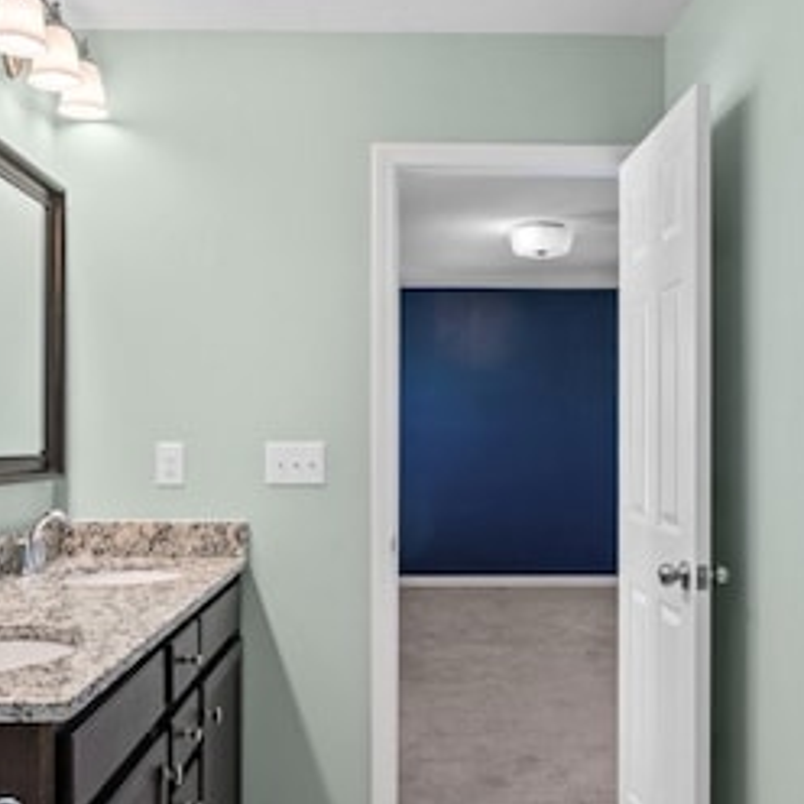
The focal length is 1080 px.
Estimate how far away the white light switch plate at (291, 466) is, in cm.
310.9
